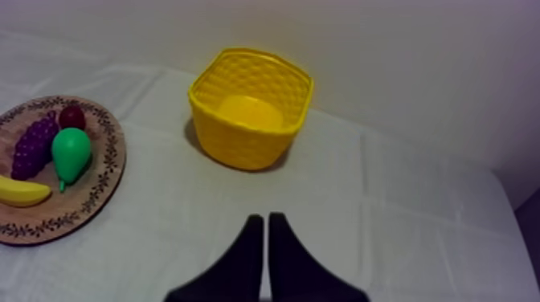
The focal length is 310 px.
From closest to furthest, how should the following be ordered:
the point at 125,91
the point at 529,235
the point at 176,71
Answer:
the point at 125,91 < the point at 176,71 < the point at 529,235

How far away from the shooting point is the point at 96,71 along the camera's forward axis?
57.9 cm

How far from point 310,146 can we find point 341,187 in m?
0.10

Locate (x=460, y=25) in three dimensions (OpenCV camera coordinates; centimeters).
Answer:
(35.9, -25.1, 50.7)

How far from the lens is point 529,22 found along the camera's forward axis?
46.4 centimetres

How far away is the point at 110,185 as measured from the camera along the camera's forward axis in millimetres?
400

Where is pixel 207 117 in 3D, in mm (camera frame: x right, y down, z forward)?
(-98, -48, 425)

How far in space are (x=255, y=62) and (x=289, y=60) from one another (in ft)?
0.23

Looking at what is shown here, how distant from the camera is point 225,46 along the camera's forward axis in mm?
602

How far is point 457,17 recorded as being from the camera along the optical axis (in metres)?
0.50

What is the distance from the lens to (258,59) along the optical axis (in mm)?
585

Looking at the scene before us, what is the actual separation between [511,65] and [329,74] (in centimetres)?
42.4

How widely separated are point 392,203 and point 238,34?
43.7 cm

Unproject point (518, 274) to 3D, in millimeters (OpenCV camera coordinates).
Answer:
(519, 264, 492)

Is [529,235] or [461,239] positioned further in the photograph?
[529,235]

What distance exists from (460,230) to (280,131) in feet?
1.38

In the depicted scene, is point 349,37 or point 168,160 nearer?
point 168,160

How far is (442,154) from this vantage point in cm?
70.4

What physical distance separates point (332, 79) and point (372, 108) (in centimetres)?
11.3

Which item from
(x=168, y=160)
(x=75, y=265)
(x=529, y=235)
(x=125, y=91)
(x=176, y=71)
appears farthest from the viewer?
(x=529, y=235)

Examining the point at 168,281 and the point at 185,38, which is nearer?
the point at 168,281

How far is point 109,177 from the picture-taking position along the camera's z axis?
0.41m

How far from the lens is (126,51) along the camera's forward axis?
0.61 meters
